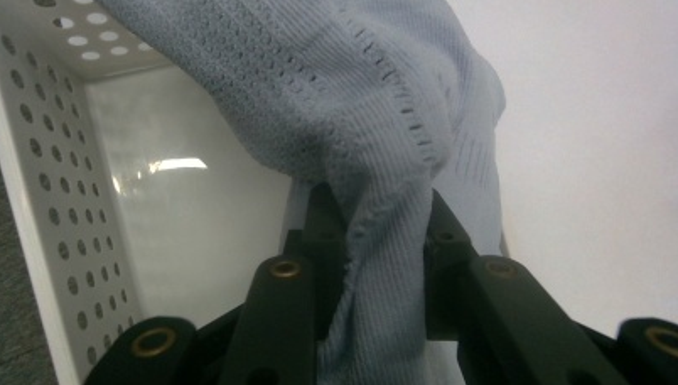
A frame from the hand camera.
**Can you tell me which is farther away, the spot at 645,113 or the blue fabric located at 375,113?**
the spot at 645,113

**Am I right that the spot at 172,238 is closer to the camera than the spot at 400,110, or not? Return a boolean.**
false

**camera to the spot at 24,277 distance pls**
approx. 0.787 m

